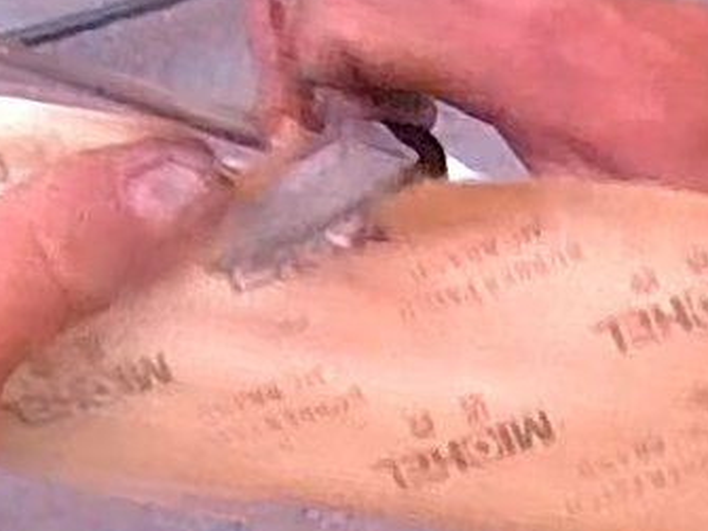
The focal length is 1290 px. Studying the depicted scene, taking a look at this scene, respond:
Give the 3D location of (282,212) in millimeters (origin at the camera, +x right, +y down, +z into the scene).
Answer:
(-12, -9, 226)

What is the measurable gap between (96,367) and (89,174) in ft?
0.119

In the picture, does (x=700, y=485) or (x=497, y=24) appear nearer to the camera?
(x=700, y=485)

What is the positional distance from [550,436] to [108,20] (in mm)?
535

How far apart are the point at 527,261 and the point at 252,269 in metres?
0.048

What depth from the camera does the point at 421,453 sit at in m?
0.233

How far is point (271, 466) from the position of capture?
23.5 cm

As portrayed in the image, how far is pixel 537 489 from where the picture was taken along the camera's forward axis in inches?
9.15

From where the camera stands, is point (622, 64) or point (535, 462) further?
point (622, 64)

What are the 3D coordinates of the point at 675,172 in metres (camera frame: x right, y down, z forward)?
(0.068, -0.020, 0.271)

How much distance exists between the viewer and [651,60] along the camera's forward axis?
280 mm

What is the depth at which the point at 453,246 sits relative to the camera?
22.6 centimetres

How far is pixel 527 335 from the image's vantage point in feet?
0.746

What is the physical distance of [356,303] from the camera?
228 millimetres

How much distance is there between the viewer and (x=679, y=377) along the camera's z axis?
0.226 meters

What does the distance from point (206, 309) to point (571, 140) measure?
0.090 m

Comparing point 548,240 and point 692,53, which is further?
point 692,53

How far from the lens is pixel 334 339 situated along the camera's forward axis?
22.9cm

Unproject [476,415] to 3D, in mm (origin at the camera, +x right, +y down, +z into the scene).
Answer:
(22, 27, 229)

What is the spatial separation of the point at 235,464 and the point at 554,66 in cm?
10.6

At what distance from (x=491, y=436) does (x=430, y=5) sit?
0.095 m
